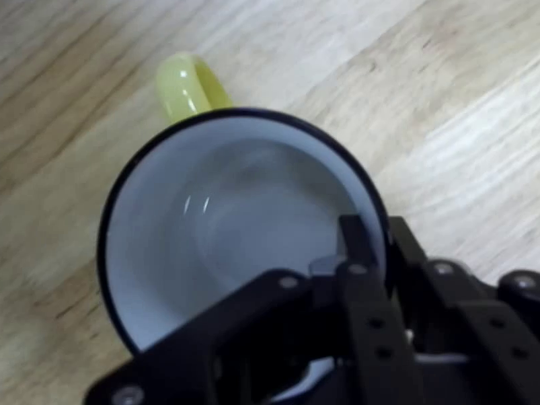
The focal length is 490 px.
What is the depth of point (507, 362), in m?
0.087
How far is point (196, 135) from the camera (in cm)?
17.0
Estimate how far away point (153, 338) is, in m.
0.172
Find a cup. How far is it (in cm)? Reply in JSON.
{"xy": [233, 192], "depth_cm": 20.0}
